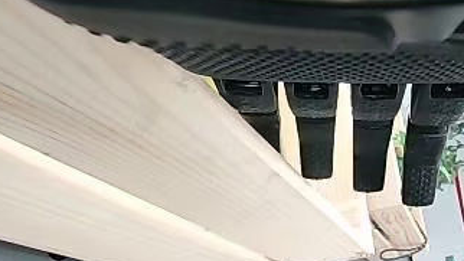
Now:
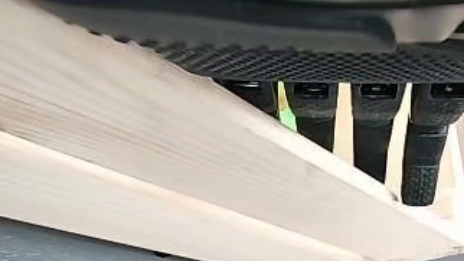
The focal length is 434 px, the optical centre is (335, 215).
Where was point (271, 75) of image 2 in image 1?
on the gripper
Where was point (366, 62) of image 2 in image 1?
on the gripper
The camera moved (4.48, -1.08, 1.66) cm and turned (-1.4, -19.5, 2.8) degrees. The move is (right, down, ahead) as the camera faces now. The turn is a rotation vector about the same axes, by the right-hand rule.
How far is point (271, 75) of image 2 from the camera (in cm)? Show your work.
Match in image 1: it moves with the camera, so can't triangulate
Estimated depth ~ 8.3 cm
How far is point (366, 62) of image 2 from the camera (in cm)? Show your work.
Match in image 1: it moves with the camera, so can't triangulate
Estimated depth ~ 8.0 cm
